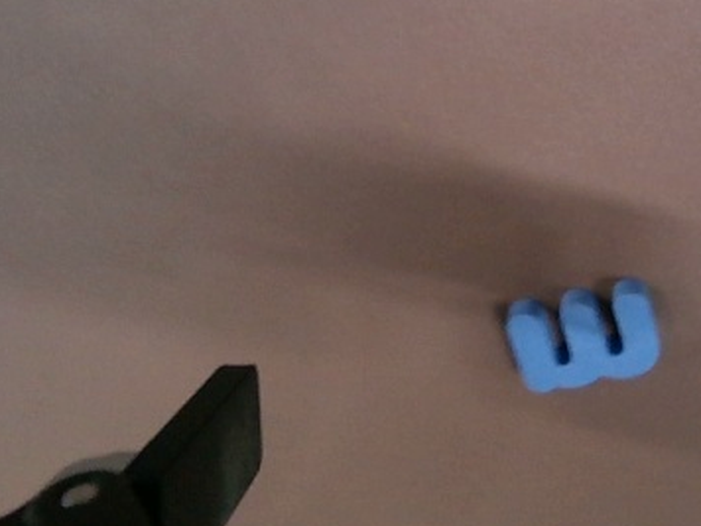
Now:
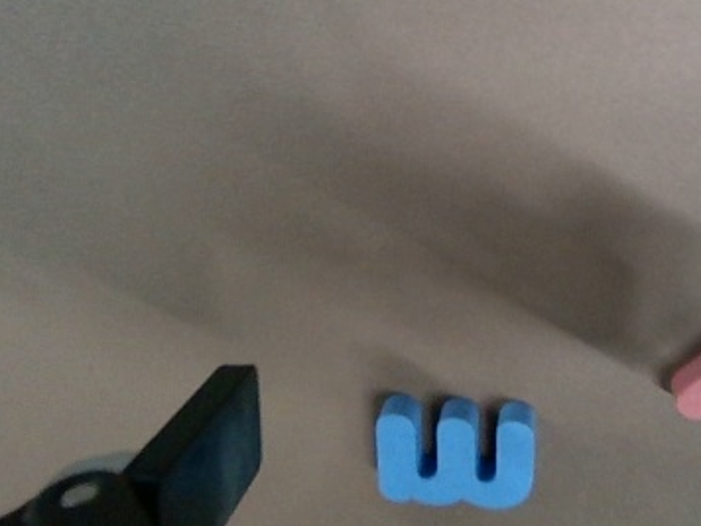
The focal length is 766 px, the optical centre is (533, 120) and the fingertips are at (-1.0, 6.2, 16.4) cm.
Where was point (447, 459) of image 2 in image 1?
[577, 344]
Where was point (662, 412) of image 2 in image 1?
out of view
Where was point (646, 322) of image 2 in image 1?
out of view
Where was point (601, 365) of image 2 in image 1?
[690, 225]
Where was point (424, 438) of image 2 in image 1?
[552, 330]
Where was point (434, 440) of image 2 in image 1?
[561, 330]
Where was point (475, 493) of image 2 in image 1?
[611, 368]
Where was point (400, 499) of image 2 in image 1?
[547, 389]
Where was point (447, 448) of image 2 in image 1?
[575, 334]
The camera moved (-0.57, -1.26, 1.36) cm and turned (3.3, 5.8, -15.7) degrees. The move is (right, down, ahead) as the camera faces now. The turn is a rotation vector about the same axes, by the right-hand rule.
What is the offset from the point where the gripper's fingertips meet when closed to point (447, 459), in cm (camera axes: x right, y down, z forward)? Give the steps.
In image 1: (577, 344)
Lens distortion: small
With the camera's turn undone = (577, 344) rotated by (-3.3, -5.8, 15.7) degrees = (431, 386)
Disparity in y = 386 - 459 = -73 px
Pixels from centre = 386 - 120 = 266 px
Depth = (focal length × move down - pixels from centre × move ahead) / disparity = (766 × (-1.26) - 266 × 1.36) / (-73) = (-965.16 - 361.76) / (-73) = -1326.92 / (-73) = 18.2 cm
Right of the camera = (x - centre x) × depth / focal length = (447 - 533) × 18.2 / 766 = -2.0 cm
Down from the camera = (y - centre y) × depth / focal length = (459 - 120) × 18.2 / 766 = 8.1 cm
Offset = (right, down, depth) - fingertips = (-2.0, 8.1, 18.2) - (-1.0, 6.2, 16.4) = (-1.0, 1.9, 1.8) cm
Between the fingers? no
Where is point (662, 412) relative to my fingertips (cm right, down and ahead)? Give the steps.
In image 1: out of view, so can't triangulate
Estimated depth ≈ 17.7 cm
Right of the camera = (x - centre x) × depth / focal length = (662 - 533) × 17.7 / 766 = 3.0 cm
Down from the camera = (y - centre y) × depth / focal length = (412 - 120) × 17.7 / 766 = 6.7 cm
Offset = (right, down, depth) - fingertips = (3.0, 6.7, 17.7) - (-1.0, 6.2, 16.4) = (4.0, 0.5, 1.3) cm
Between the fingers? maybe
